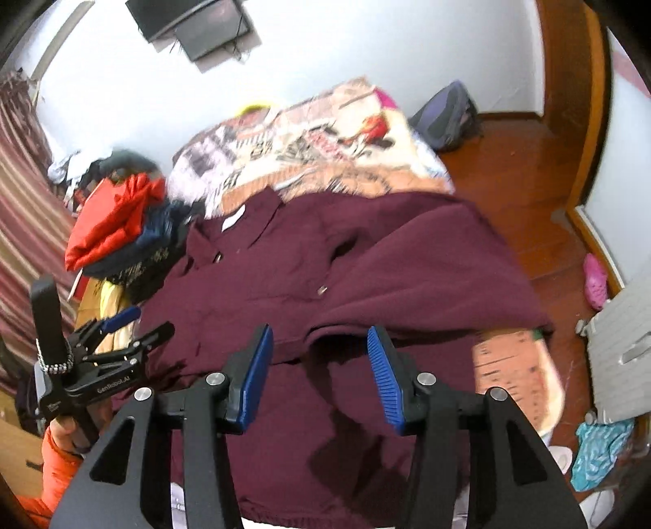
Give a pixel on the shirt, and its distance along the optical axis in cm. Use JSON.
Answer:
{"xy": [118, 228], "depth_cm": 37.6}

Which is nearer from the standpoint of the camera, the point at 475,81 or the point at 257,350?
the point at 257,350

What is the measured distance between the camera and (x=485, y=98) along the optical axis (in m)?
1.149

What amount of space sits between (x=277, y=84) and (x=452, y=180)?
1118 mm

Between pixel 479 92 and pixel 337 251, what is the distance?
72.02 inches

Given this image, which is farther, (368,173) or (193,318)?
(368,173)

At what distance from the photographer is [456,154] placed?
3.778ft

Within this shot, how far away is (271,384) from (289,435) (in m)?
0.043

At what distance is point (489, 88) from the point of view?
1072 millimetres

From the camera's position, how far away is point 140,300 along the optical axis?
1.744 feet

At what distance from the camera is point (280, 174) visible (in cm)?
43.0

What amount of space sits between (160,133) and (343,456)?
6.316 ft

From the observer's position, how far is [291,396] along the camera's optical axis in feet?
0.547

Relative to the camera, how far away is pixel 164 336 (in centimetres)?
20.1

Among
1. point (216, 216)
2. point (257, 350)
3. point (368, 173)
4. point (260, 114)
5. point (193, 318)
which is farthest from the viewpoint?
point (260, 114)

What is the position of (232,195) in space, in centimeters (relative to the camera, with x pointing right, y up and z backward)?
(-16.6, 14.8, -45.9)

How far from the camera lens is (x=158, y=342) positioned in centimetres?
19.0

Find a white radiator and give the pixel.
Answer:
[622, 346]

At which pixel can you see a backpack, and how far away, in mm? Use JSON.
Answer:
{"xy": [444, 114], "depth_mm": 1047}

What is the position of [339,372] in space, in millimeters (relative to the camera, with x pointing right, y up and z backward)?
(16, -74, -169)
